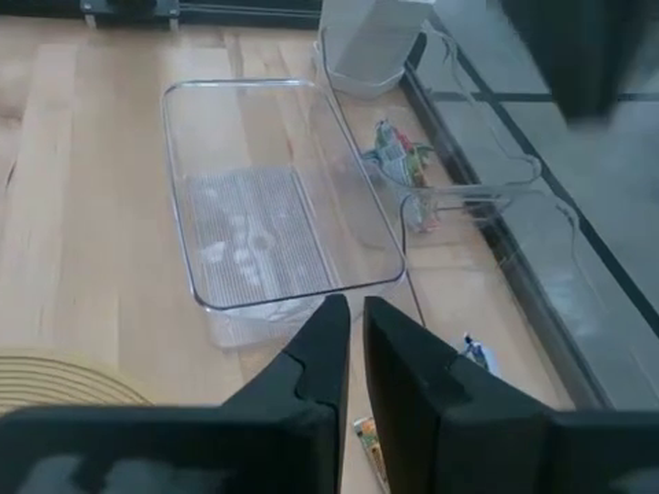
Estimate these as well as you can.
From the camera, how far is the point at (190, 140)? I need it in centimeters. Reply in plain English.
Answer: Seen from the camera, the point at (190, 140) lies at a depth of 51 centimeters.
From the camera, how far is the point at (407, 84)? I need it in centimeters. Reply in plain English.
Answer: Seen from the camera, the point at (407, 84) lies at a depth of 66 centimeters.
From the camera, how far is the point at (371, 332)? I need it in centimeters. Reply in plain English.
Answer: Seen from the camera, the point at (371, 332) lies at a depth of 9 centimeters.
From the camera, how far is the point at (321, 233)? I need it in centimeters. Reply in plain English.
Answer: Seen from the camera, the point at (321, 233) lies at a depth of 48 centimeters.
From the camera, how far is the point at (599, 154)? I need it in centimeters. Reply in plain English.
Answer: Seen from the camera, the point at (599, 154) lies at a depth of 242 centimeters.
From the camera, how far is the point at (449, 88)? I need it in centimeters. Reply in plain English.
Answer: Seen from the camera, the point at (449, 88) lies at a depth of 66 centimeters.
